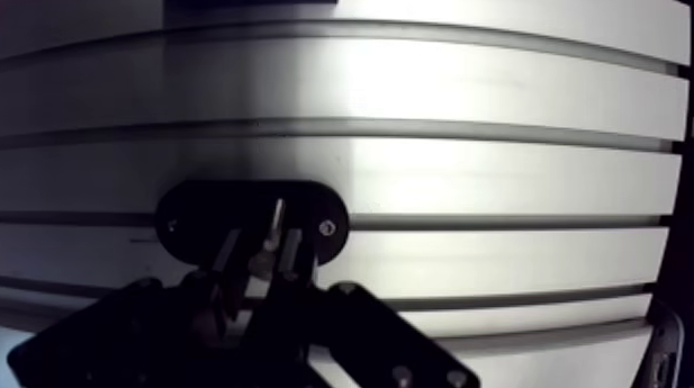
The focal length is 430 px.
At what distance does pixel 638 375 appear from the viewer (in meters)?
0.26

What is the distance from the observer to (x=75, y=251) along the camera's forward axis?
22.9 cm

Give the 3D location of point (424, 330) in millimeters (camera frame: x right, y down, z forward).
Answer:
(47, 82, 247)

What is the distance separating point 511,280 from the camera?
0.781ft

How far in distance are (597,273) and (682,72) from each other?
0.15 meters

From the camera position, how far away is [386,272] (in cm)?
23.5

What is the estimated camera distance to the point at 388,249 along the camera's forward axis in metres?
0.23

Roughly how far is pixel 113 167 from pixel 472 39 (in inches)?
8.18

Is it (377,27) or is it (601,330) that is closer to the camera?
(377,27)

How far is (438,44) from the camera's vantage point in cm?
20.4

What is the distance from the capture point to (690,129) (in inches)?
8.64

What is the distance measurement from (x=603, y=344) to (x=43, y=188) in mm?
376

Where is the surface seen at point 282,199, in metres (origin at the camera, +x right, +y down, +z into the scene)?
(-0.032, 0.003, 0.212)

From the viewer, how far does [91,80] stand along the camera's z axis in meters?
0.20

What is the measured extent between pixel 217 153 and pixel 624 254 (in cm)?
25.6

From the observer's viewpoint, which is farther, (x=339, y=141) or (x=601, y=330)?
(x=601, y=330)

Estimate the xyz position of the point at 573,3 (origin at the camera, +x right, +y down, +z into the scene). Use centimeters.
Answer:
(12.4, -10.5, 19.7)

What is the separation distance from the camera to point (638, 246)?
23.5 cm

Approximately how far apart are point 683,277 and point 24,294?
482 millimetres

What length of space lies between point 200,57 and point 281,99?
48mm
